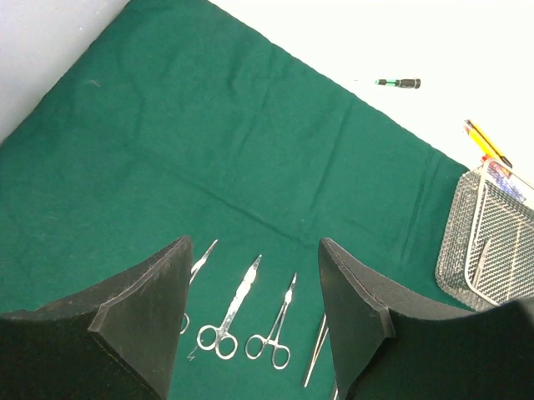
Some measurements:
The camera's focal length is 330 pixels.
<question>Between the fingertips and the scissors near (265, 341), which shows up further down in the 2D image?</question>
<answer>The scissors near (265, 341).</answer>
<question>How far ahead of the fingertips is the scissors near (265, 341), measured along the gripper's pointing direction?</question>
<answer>5.4 cm.</answer>
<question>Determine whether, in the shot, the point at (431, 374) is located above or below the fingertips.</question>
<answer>Below.</answer>
